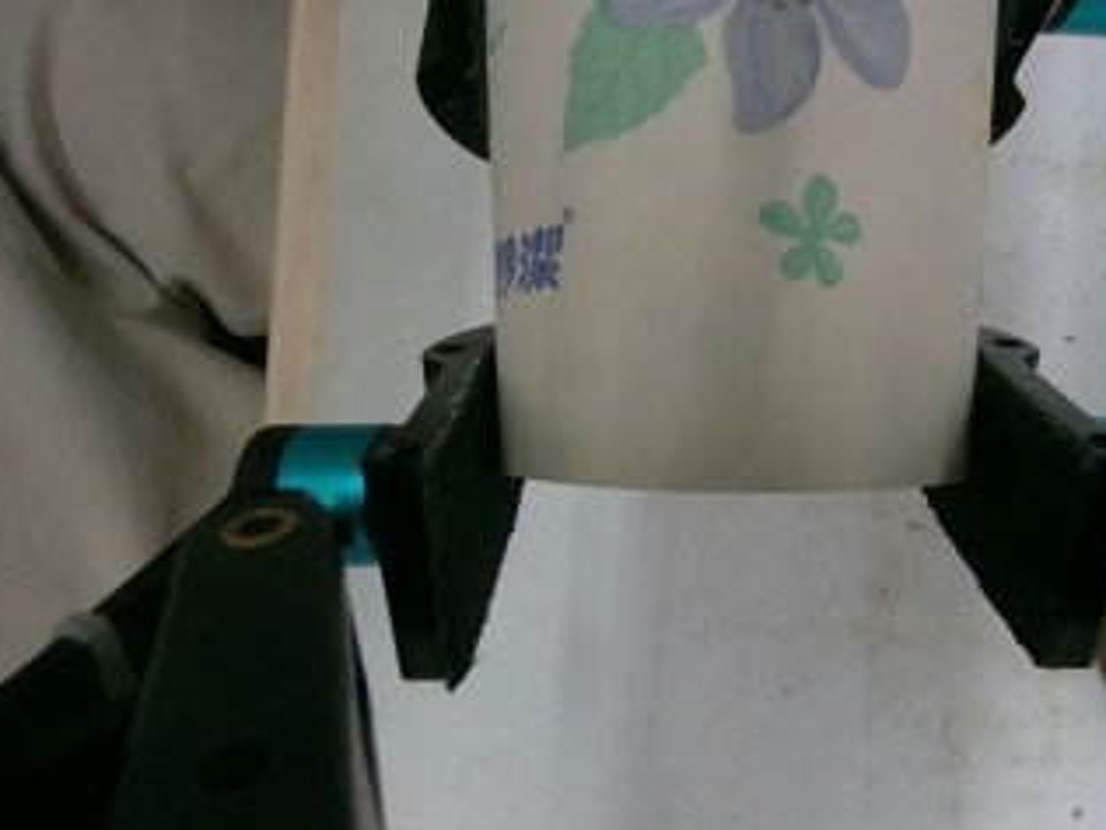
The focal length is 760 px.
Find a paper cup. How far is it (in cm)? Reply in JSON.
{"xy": [740, 138], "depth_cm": 6.0}
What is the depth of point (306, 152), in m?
0.19
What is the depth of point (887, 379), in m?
0.07
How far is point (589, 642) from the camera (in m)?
0.19
